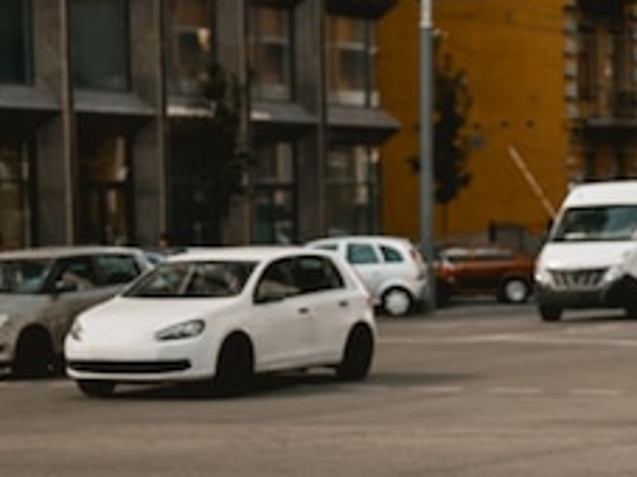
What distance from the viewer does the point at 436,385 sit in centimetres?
2472

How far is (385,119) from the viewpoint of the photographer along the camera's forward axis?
6563 cm

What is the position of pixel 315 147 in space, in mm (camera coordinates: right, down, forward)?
(-66, -2370, 62722)

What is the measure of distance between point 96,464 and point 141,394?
7866mm

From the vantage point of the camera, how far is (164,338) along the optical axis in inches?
910

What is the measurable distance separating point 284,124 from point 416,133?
12200 millimetres

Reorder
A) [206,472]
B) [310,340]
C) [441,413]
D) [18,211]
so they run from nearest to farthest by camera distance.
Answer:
[206,472], [441,413], [310,340], [18,211]

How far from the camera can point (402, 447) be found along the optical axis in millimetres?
17267

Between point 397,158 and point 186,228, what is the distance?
53.1 feet

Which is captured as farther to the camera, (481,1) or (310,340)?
(481,1)

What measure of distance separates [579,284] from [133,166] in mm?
17403

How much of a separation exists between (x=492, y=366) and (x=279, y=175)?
112ft

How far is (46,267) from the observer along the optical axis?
2825 centimetres

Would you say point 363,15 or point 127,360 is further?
point 363,15

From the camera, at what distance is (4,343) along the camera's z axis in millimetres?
26906

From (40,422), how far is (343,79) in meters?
44.4

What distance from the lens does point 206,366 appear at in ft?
76.1

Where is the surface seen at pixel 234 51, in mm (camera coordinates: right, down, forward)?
(-2063, -4599, 59771)

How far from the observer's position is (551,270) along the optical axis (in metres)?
42.4

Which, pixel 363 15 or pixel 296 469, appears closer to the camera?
pixel 296 469

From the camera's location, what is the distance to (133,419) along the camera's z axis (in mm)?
20881

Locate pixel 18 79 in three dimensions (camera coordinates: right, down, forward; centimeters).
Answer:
(-654, -345, 5325)

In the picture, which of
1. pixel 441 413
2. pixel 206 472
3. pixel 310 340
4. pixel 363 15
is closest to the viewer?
pixel 206 472
